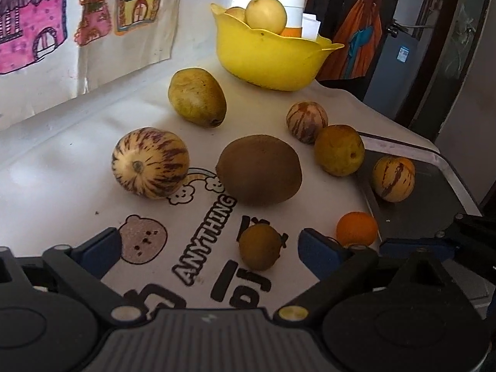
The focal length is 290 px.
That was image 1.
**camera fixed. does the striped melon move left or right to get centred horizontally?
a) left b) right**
b

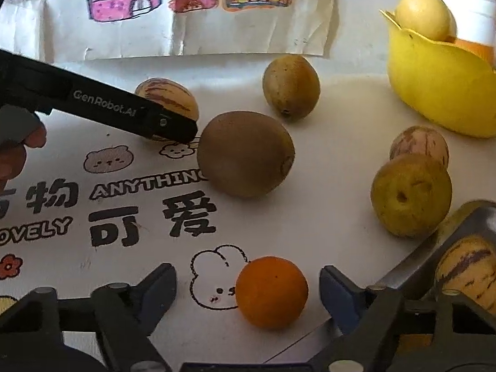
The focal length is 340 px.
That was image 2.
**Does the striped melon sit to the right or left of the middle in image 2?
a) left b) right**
b

